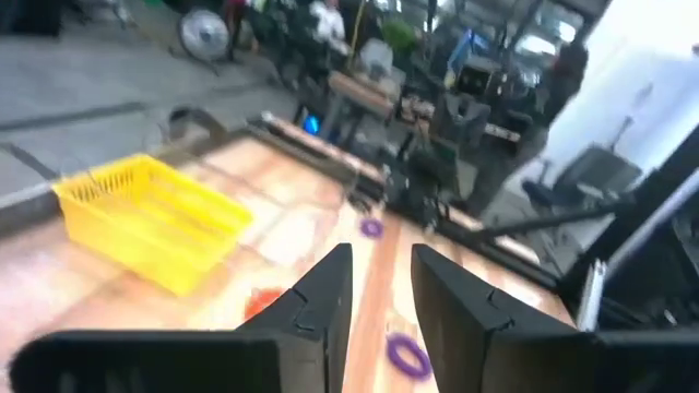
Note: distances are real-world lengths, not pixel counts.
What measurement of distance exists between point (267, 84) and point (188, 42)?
3.151 ft

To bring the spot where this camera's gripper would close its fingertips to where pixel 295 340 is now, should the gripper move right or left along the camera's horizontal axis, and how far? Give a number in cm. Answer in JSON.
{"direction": "left", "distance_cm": 1.6}

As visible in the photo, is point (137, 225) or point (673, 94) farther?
point (673, 94)

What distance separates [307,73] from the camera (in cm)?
404.6

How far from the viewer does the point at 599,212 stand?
645 millimetres

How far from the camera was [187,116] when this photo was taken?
1.939ft

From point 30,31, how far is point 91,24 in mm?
981

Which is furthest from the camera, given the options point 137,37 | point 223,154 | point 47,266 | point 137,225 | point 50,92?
point 137,37

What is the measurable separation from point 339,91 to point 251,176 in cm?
148.2

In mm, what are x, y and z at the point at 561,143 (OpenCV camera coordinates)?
(2382, -639, 3981)

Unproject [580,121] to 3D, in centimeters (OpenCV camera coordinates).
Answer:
(253.8, -86.8, 389.1)

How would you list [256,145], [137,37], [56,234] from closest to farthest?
[56,234]
[256,145]
[137,37]

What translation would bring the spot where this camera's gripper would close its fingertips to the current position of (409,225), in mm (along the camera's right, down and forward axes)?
(102, 31, 589)

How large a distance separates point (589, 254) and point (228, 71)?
172.37 inches

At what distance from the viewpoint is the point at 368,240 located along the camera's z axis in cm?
58.1

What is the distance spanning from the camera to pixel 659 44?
11.506ft

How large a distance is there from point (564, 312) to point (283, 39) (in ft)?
13.83

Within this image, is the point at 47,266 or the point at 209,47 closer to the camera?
the point at 47,266

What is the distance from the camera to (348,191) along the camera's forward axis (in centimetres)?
71.1

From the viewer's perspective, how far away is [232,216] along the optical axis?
1.314 feet

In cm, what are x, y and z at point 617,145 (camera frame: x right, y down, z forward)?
(294.7, -60.1, 388.0)

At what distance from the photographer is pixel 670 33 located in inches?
136.18

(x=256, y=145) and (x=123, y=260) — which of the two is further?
(x=256, y=145)

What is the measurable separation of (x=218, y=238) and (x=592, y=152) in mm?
4074

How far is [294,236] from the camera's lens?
1.641 ft

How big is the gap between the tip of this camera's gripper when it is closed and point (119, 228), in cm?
28.7

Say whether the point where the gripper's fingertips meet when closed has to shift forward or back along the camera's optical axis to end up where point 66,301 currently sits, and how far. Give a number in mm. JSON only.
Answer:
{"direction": "forward", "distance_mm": 173}
